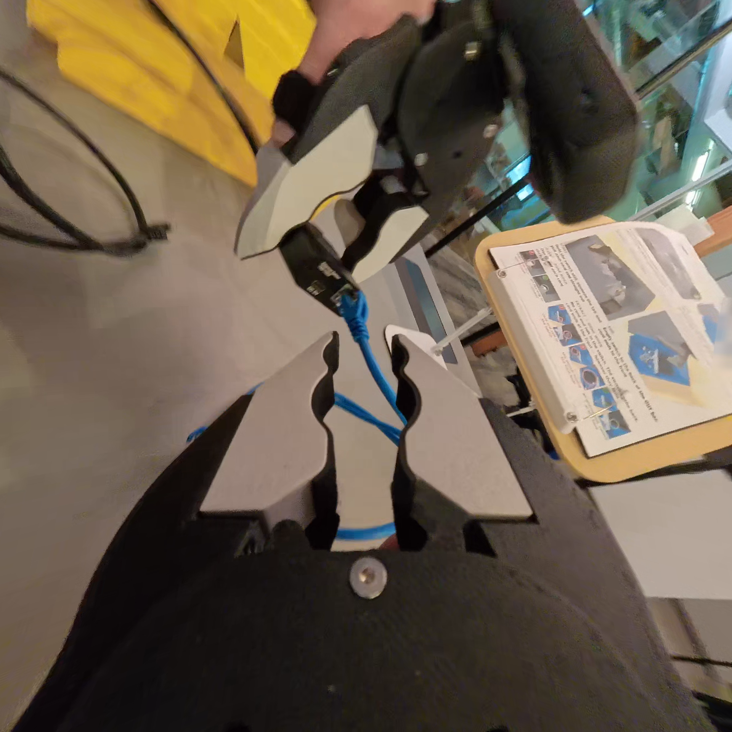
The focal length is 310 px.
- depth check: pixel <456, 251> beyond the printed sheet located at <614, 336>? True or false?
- True
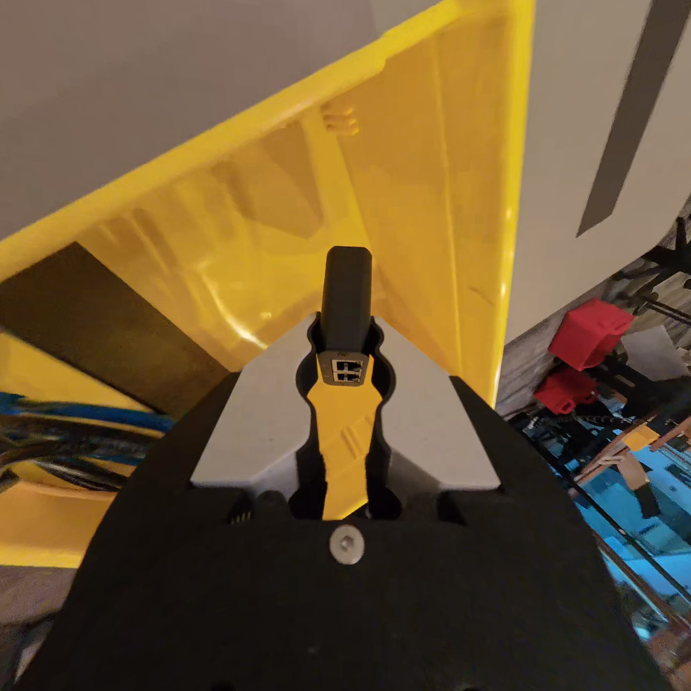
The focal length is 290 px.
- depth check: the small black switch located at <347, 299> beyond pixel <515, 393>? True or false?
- False
